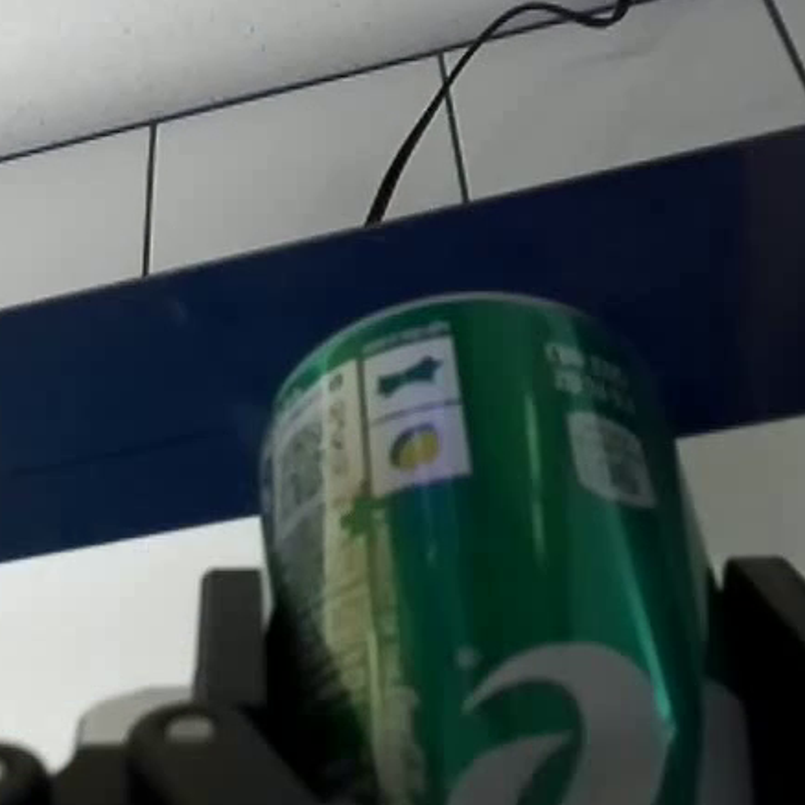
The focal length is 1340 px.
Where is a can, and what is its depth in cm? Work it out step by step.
Position in the image: (479, 524)
Edges: (297, 695), (709, 582)
Size in the image = √((709 − 297)² + (695 − 582)²) = 427 px
True size ≈ 4.8 cm
Distance from the camera = focal length × true size / size in the image = 1340 × 4.8 / 427 = 15.1 cm
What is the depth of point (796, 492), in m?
0.233
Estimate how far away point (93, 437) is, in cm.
26.7
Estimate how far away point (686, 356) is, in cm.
23.6
